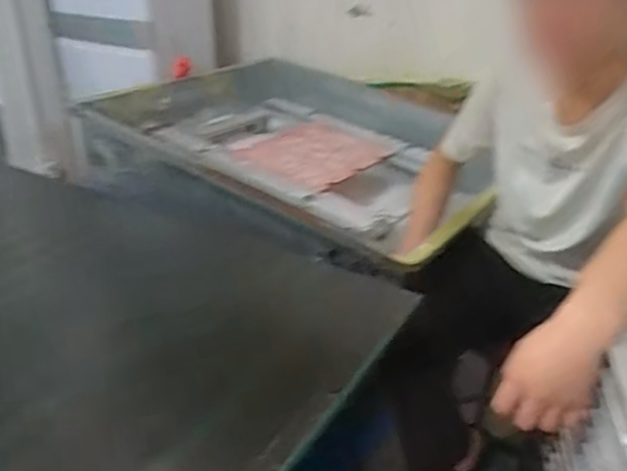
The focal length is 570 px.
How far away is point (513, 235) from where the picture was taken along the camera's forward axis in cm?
113.7

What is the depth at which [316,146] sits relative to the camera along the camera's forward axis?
5.497 feet

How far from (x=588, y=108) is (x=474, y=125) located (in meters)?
0.253

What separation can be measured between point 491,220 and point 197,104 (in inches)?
47.41

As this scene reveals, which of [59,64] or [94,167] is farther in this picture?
[59,64]

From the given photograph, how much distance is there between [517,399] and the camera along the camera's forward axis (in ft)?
2.021

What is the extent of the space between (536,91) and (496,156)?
0.230 meters

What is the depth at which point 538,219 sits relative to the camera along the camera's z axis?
3.574 ft

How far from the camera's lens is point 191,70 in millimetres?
1828

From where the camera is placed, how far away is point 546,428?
2.012 ft

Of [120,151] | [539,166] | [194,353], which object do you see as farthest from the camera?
[120,151]

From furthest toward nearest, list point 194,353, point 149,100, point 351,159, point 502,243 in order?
point 149,100
point 351,159
point 502,243
point 194,353

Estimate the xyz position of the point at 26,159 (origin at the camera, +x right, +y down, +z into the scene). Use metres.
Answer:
(-1.334, -0.351, 2.630)

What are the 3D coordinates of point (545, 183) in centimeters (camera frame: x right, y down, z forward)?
(43.6, -9.7, 106.2)

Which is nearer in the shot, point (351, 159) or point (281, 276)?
point (281, 276)

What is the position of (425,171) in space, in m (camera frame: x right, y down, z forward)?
(0.253, -0.145, 1.279)

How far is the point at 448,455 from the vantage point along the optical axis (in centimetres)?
140.9

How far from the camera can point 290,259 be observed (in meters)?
1.100

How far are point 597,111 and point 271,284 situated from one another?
0.634m

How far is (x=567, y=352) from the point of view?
58.2cm

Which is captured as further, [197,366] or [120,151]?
[120,151]

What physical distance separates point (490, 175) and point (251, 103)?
94.1 cm

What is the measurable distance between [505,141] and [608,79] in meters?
0.260
